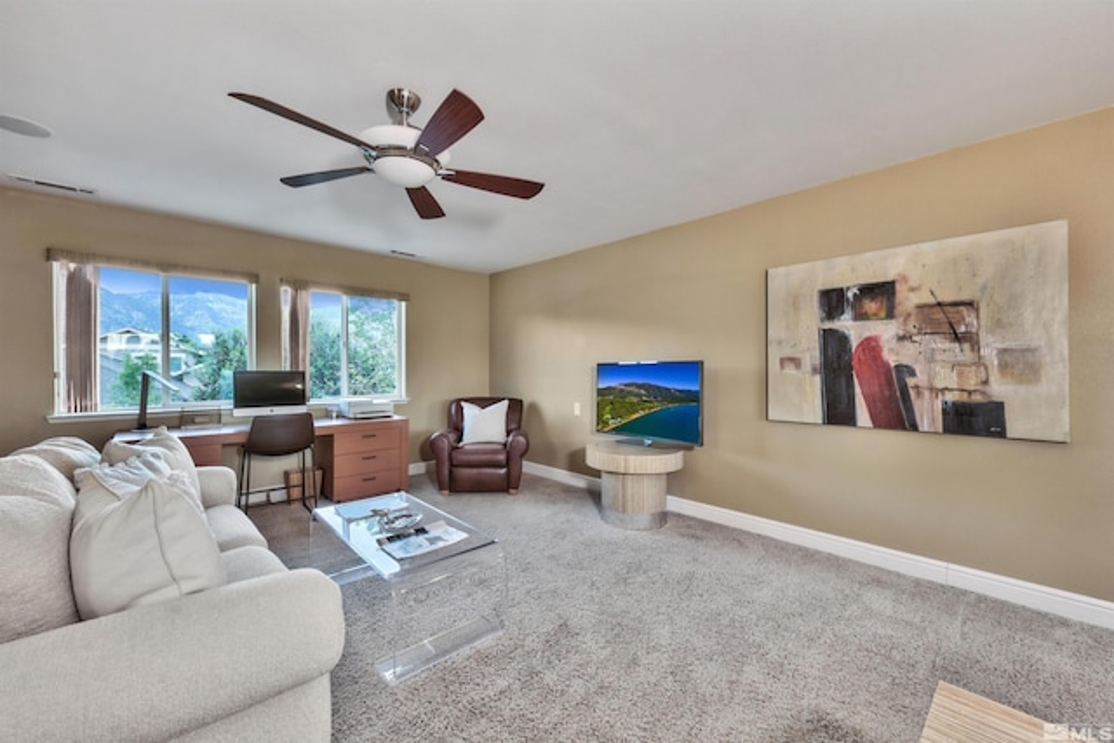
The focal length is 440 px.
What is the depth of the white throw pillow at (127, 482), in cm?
146.7
